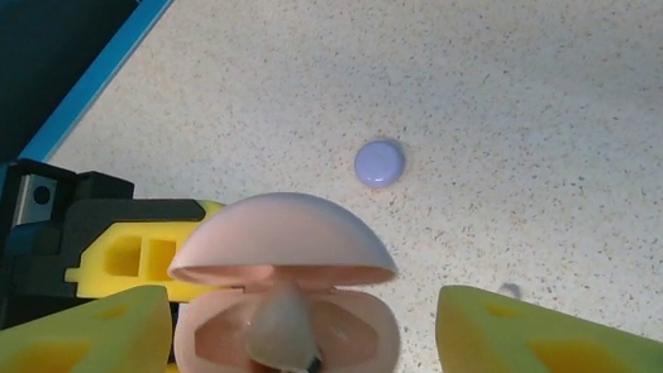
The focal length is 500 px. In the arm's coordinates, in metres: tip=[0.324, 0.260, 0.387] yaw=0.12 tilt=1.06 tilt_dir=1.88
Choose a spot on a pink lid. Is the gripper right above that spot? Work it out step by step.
Pink lid: pixel (303, 238)
Spot straight below the gripper: (315, 318)
Offset right in the image ≈ 0.002 m
Offset up in the image ≈ 0.013 m
Image right, in the arm's axes = (cos(yaw), sin(yaw)) = (cos(0.12), sin(0.12)) = (0.993, 0.120)
Image up, in the arm's axes = (-sin(yaw), cos(yaw)) = (-0.120, 0.993)
Move = offset right · image right + offset up · image up = 0.002 · (0.993, 0.120) + 0.013 · (-0.120, 0.993) = (0.000, 0.013) m
Target = tip + move = (0.324, 0.260) + (0.000, 0.013) = (0.324, 0.273) m
Length of the move = √(0.000² + 0.013²) = 0.013 m
Lined up (within 0.02 m)? 0.013 < 0.02, so yes
